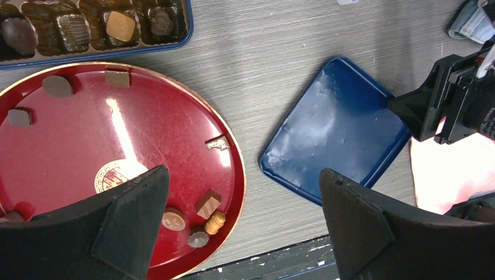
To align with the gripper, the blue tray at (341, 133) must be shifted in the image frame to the left.
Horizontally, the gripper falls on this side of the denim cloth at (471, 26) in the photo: left
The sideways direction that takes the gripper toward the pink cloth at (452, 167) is right.
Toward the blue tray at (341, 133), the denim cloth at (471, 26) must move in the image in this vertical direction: down.
